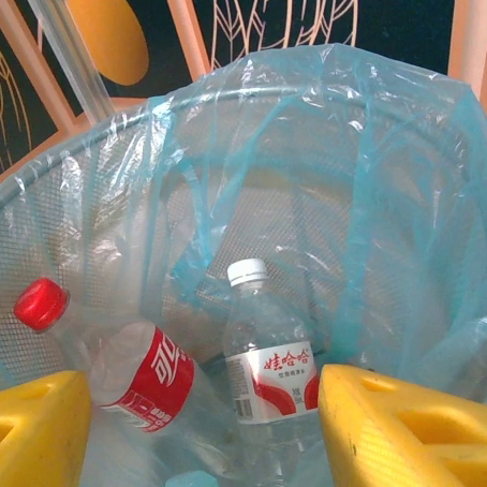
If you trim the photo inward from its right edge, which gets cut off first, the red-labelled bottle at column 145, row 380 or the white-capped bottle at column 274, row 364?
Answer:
The white-capped bottle.
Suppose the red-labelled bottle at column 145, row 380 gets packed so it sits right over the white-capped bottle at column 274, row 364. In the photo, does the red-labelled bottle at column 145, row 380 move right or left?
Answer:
Right.
